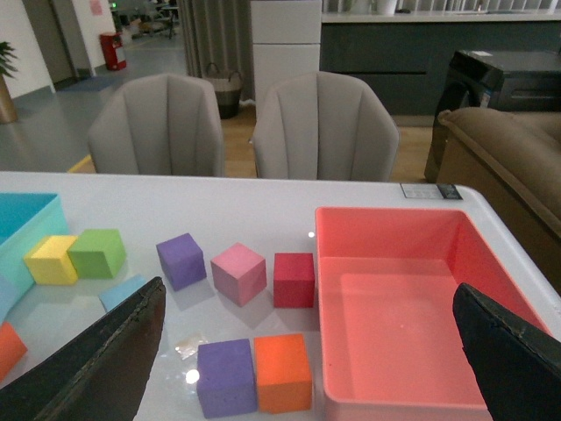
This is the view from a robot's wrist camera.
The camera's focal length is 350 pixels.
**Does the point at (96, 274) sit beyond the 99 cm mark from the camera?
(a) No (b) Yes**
a

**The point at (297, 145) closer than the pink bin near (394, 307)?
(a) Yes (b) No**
b

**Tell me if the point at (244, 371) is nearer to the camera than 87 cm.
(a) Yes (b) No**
a

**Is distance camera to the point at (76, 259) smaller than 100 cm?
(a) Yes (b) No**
a

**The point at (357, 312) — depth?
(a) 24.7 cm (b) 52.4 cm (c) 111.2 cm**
b

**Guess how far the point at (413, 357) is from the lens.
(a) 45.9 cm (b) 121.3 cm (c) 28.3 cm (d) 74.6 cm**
a

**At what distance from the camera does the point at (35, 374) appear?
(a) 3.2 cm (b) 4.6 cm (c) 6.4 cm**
c

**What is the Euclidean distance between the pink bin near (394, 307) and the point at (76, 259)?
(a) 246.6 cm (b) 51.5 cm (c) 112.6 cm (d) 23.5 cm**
b

